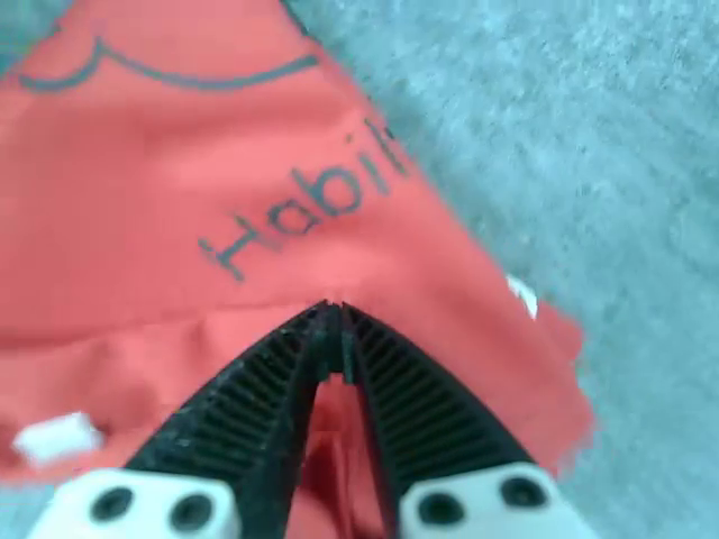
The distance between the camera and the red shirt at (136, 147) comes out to 13 centimeters.
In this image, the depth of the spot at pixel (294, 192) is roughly 14 centimeters.
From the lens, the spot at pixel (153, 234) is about 14 centimeters away.
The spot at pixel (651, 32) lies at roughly 15 centimeters from the camera.
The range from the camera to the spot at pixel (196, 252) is 14 centimeters.
